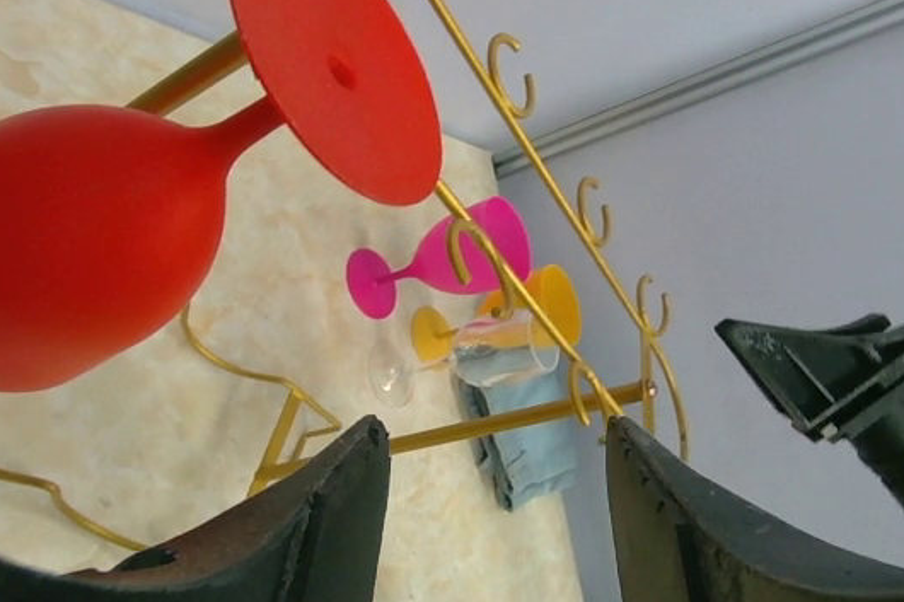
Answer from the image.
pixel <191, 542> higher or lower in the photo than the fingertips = lower
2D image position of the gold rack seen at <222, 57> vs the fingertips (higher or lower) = higher
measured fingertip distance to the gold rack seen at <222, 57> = 0.161 meters
